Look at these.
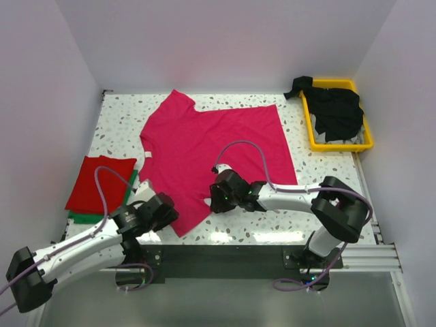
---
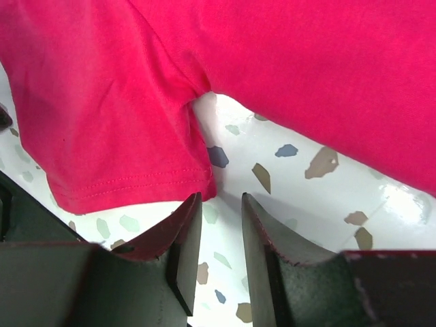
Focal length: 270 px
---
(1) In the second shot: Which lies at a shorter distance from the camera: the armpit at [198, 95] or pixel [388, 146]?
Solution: pixel [388, 146]
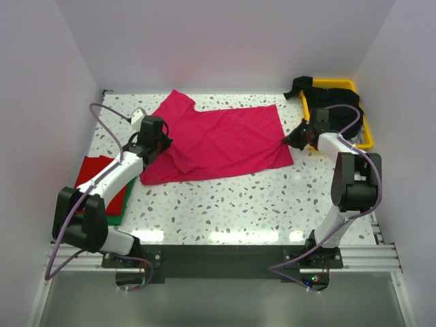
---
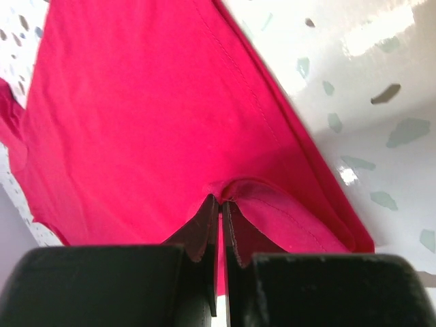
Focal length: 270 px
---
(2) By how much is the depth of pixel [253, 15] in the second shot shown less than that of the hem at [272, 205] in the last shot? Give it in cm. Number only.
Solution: 5.5
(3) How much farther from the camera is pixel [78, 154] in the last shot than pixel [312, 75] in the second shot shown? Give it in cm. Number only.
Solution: 22.4
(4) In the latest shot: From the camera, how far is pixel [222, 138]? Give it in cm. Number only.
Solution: 20.0
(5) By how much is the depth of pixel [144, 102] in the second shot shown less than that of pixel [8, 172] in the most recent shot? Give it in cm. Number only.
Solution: 46.3
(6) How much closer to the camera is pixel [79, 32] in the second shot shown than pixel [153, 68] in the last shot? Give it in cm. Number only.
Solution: 5.5
